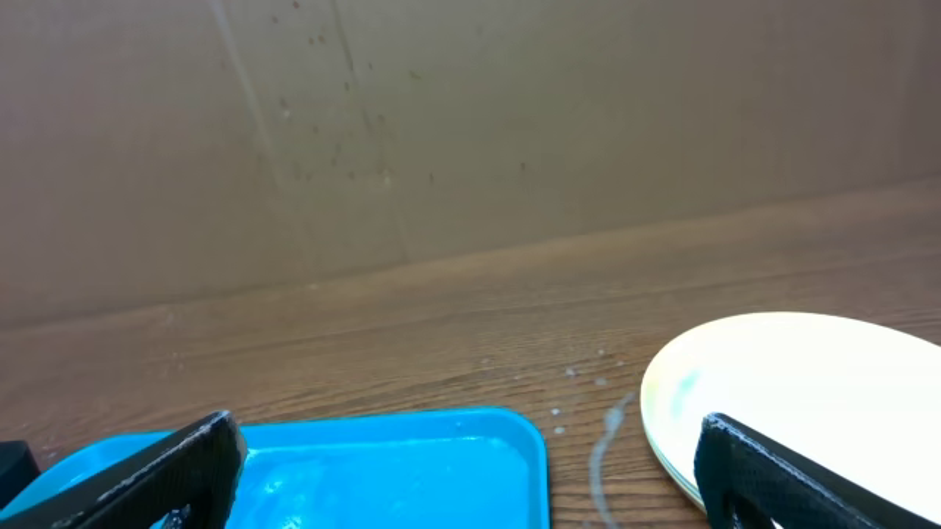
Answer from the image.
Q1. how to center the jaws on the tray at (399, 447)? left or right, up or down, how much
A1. 2.0 inches to the left and 7.7 inches down.

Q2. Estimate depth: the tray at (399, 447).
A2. 13.6 inches.

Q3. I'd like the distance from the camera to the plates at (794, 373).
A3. 12.5 inches.

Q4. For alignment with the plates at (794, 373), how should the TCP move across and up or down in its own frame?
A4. 8.6 inches to the right and 5.0 inches down.

